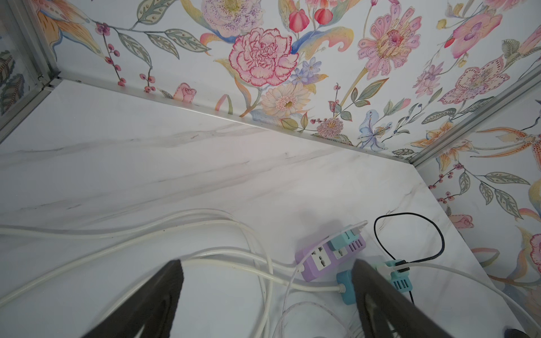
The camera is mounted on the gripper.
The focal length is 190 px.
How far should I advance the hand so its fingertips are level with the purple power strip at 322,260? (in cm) 17 centimeters
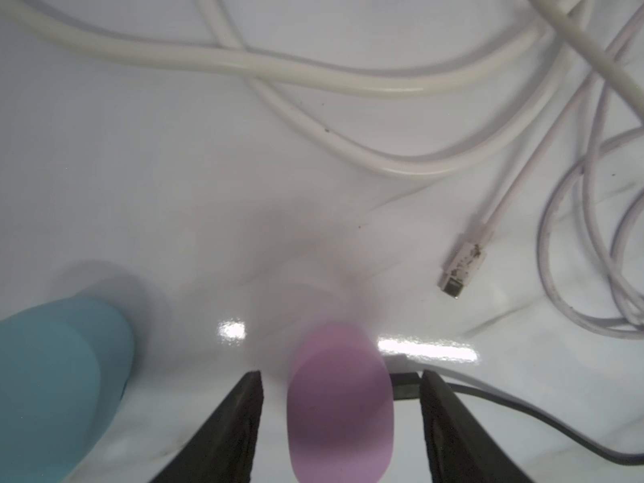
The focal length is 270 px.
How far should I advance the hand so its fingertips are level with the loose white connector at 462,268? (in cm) 4 centimeters
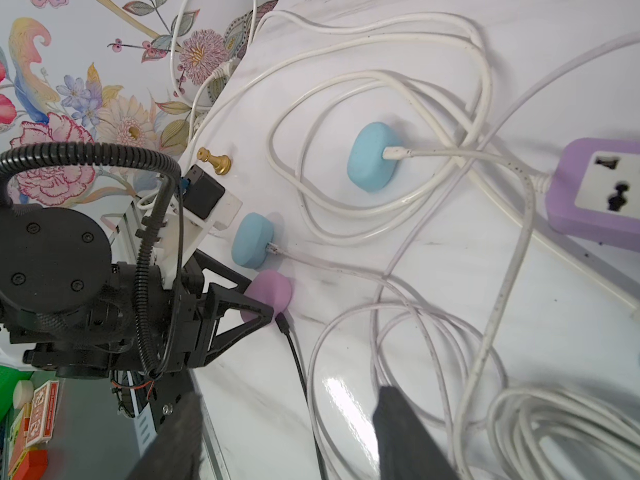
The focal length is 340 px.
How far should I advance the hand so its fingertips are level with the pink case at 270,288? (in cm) 22 centimeters
